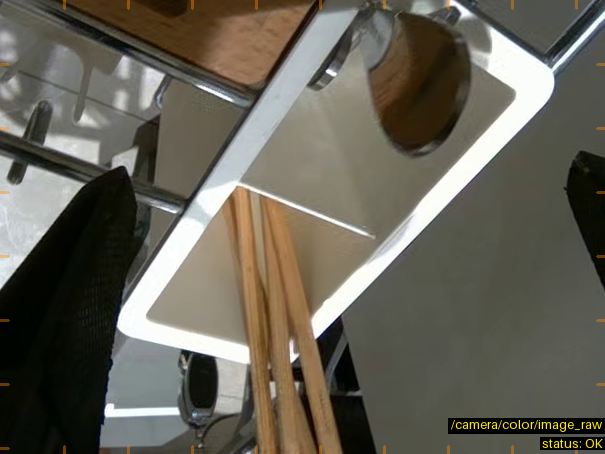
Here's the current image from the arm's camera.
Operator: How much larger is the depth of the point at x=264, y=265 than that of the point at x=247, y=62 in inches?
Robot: 3.5
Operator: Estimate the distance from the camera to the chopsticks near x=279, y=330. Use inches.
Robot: 9.1
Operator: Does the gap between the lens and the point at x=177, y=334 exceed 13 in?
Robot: No
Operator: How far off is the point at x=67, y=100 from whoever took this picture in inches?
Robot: 31.6
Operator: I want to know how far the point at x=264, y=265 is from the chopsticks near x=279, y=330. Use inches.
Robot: 1.2
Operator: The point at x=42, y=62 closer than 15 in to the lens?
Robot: No
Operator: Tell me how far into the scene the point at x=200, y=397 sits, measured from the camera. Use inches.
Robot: 19.2
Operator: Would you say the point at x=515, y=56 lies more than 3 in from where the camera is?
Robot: Yes
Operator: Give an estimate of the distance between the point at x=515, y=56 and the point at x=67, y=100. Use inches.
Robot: 29.8
